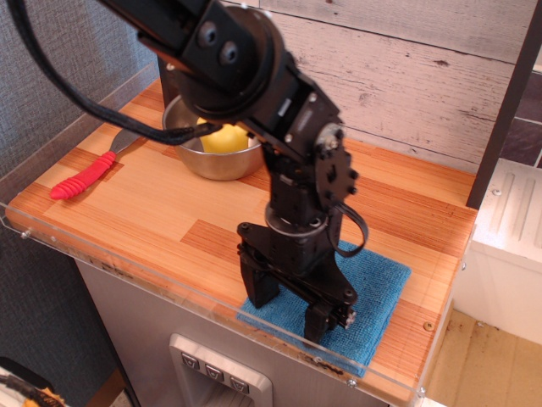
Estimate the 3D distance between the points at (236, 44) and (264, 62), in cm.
1.4
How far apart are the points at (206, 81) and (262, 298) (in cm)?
24.5
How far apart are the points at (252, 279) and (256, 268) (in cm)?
1.0
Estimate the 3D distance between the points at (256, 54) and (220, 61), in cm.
1.7
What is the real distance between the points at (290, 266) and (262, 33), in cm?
17.8
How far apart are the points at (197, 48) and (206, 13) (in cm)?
1.2
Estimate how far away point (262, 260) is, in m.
0.379
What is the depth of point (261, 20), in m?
0.211
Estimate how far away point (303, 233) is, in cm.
31.4
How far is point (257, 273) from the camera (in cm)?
38.1
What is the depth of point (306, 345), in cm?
37.6
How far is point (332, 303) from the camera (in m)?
0.341
